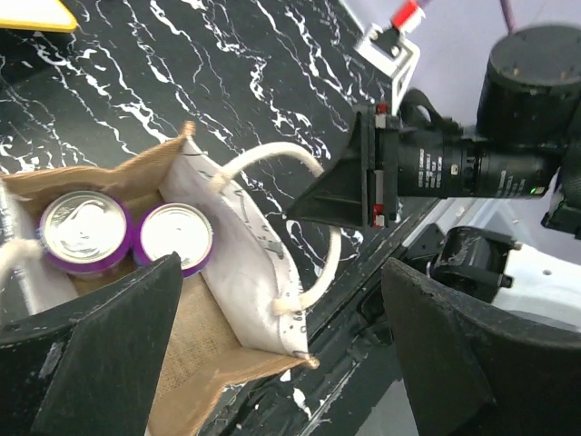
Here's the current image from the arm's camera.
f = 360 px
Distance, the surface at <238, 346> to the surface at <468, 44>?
Around 21.4 inches
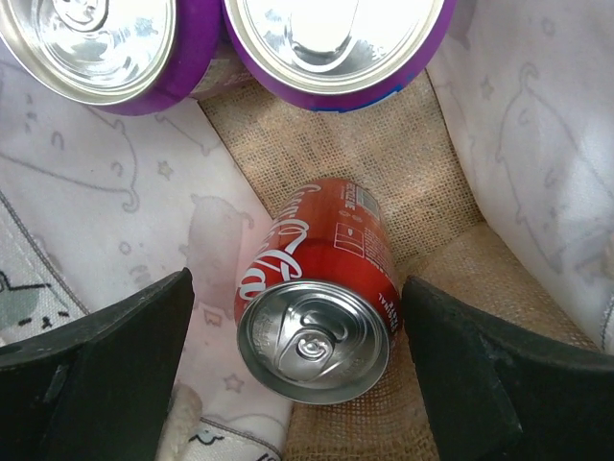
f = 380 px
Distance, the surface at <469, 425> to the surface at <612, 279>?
Around 2.1 inches
